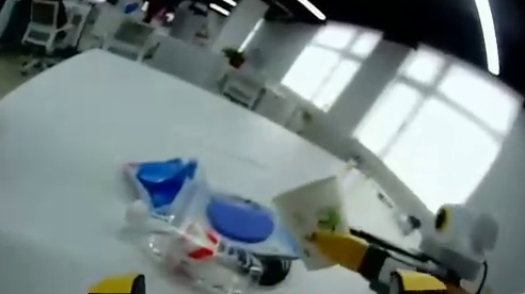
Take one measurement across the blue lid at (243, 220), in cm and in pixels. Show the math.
Actual size ≈ 10.9 cm
Edge pixels: (207, 210), (273, 228)
Size in pixels = √((273 − 207)² + (228 − 210)²) = 68 px
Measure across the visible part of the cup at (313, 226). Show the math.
Actual size ≈ 5.3 cm
Edge pixels: (292, 235), (344, 215)
Size in pixels = √((344 − 292)² + (235 − 215)²) = 56 px
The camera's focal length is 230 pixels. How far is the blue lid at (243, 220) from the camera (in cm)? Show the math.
Depth = focal length × actual size ÷ size in pixels = 230 × 10.9 ÷ 68 = 36.9 cm
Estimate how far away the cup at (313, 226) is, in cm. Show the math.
Depth = focal length × actual size ÷ size in pixels = 230 × 5.3 ÷ 56 = 21.8 cm
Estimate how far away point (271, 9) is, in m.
4.738
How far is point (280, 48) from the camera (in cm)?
472.5
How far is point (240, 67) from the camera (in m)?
2.919
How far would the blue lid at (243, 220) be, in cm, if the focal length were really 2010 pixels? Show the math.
Depth = focal length × actual size ÷ size in pixels = 2010 × 10.9 ÷ 68 = 322.2 cm
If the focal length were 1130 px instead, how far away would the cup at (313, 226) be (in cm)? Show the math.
Depth = focal length × actual size ÷ size in pixels = 1130 × 5.3 ÷ 56 = 106.9 cm
